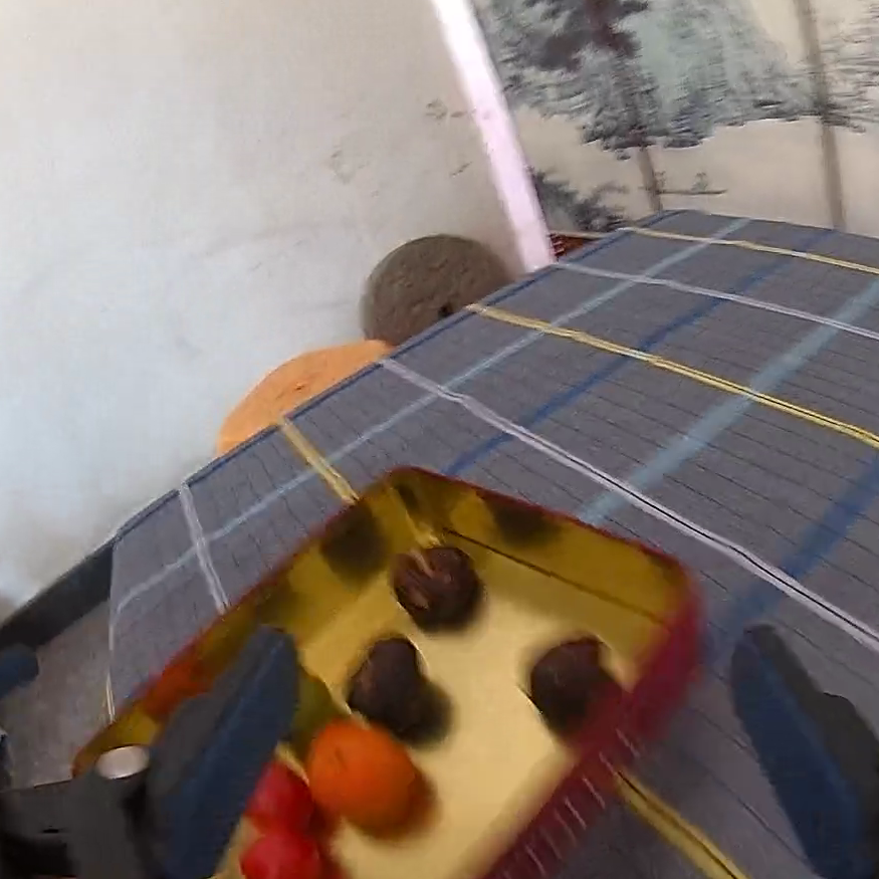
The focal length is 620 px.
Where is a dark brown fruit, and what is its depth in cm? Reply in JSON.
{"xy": [437, 587], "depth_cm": 28.3}
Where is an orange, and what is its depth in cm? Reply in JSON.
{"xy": [365, 777], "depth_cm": 20.1}
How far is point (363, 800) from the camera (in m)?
0.20
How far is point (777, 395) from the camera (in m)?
0.35
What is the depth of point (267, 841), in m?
0.18
